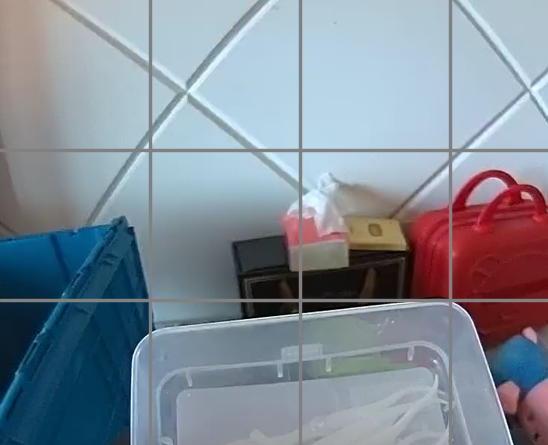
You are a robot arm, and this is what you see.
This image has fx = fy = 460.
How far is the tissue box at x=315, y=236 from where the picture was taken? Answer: 691mm
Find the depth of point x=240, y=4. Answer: 699mm
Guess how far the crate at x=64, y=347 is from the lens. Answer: 401mm
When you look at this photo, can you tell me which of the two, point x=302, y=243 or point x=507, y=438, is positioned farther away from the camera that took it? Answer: Point x=302, y=243
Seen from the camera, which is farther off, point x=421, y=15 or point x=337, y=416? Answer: Point x=421, y=15
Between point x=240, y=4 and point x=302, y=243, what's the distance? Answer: 407mm
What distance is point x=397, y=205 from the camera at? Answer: 852mm
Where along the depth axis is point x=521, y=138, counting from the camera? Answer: 792mm
